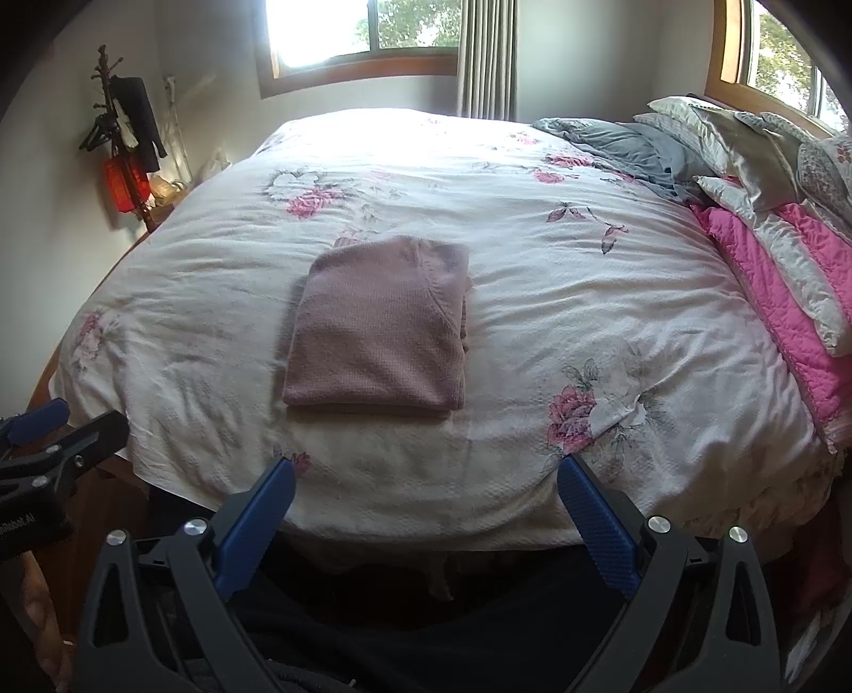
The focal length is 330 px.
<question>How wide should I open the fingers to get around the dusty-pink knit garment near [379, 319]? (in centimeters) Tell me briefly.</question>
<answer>The dusty-pink knit garment near [379, 319] measures 20.7 centimeters across.</answer>
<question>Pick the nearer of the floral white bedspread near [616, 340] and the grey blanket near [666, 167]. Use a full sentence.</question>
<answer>Between the grey blanket near [666, 167] and the floral white bedspread near [616, 340], the nearer to the camera turns out to be the floral white bedspread.</answer>
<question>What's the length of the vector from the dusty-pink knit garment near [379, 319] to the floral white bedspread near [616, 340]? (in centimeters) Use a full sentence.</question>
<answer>The vector from the dusty-pink knit garment near [379, 319] to the floral white bedspread near [616, 340] has a length of 32.5 centimeters.</answer>
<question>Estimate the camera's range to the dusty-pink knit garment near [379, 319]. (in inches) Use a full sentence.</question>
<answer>The distance from the camera to the dusty-pink knit garment near [379, 319] is 15.3 inches.</answer>
